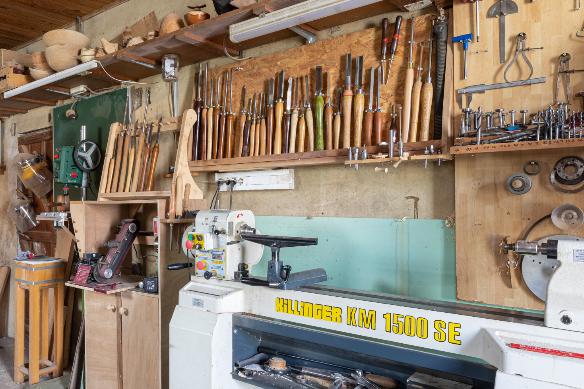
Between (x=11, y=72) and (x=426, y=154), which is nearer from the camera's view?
(x=426, y=154)

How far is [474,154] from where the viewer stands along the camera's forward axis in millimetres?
1952

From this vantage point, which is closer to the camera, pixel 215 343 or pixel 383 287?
pixel 215 343

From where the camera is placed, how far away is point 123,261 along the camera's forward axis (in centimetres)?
329

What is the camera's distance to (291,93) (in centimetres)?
247

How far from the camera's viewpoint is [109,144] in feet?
10.3

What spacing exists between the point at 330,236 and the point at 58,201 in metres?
2.47

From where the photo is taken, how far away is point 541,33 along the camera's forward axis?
184cm

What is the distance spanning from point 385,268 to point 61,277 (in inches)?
97.2

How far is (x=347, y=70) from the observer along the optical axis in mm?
2267

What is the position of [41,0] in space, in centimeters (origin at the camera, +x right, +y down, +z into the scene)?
(-192, -149, 345)

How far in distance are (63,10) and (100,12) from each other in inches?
11.7

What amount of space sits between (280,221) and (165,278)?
727 millimetres

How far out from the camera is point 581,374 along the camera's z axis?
1233 millimetres

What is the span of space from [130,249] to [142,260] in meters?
0.12

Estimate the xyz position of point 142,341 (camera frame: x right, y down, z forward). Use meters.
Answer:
(-0.86, 0.85, 2.67)

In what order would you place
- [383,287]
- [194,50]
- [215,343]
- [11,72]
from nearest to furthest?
[215,343], [383,287], [194,50], [11,72]

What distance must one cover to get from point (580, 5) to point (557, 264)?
0.98 metres

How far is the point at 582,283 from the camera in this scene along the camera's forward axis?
52.6 inches

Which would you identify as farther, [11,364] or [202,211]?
[11,364]

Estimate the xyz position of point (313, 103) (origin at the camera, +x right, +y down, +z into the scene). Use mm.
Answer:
(105, -462, 2404)

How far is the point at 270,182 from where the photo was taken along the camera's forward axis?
261cm

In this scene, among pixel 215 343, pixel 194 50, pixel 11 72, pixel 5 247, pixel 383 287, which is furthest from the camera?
pixel 5 247
